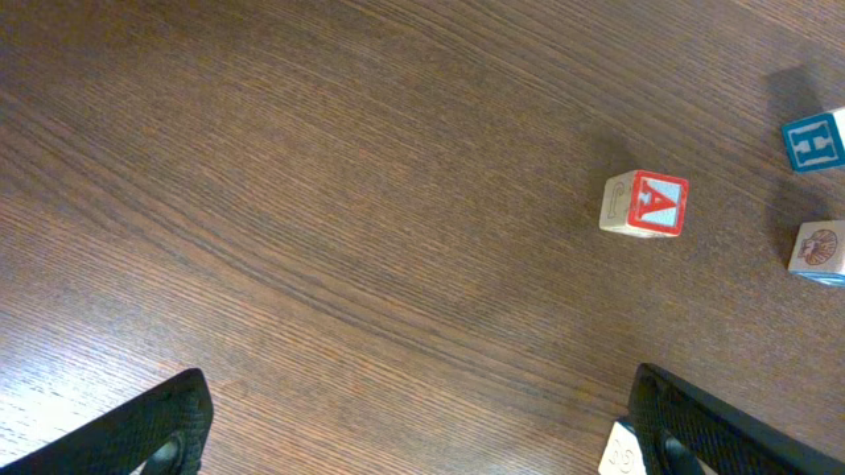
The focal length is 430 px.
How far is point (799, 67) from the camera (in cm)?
26.0
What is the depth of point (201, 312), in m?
0.230
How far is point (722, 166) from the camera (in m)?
0.255
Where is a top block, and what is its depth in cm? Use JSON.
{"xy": [811, 133], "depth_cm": 24.1}
